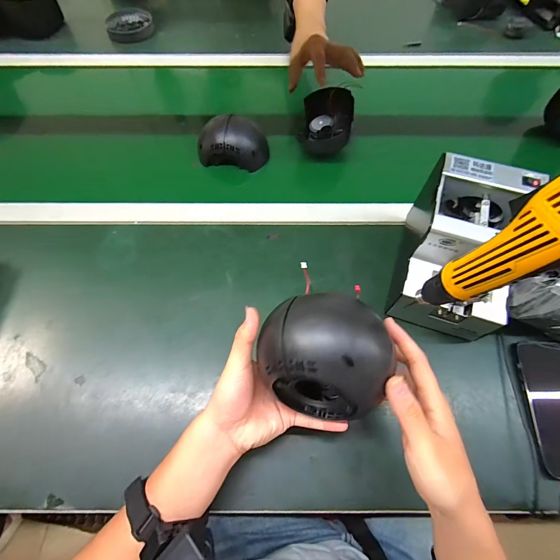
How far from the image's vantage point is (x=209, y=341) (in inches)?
17.49

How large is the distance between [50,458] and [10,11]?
971 millimetres

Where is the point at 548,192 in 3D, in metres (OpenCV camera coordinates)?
(0.142, -0.046, 0.169)

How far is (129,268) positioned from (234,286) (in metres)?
0.168

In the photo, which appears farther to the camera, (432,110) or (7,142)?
(432,110)

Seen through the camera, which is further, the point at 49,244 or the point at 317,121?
the point at 317,121

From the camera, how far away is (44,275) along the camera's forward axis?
48.5cm

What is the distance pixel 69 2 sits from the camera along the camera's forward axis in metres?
0.903

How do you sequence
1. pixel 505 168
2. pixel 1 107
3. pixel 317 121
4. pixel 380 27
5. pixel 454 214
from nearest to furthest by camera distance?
pixel 505 168 < pixel 454 214 < pixel 317 121 < pixel 1 107 < pixel 380 27

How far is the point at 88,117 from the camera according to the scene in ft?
3.162

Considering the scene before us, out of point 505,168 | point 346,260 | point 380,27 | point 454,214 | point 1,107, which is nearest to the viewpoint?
point 505,168

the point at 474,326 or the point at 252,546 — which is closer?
the point at 474,326

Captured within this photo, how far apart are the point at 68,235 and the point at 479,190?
605 mm

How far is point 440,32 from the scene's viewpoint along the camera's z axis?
2.718 feet

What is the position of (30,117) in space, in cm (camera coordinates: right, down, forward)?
(-69.6, -45.3, 89.9)

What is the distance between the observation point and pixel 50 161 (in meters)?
0.946

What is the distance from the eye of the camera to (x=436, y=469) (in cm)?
25.3

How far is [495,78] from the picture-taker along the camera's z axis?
145.8 cm

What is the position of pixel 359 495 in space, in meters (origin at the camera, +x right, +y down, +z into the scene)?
(0.092, 0.251, 0.367)

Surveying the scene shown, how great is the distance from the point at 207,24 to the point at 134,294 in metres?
0.828

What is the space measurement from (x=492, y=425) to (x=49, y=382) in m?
0.574

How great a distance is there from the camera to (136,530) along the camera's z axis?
0.938 ft

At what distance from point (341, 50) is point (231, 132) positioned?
0.763 ft
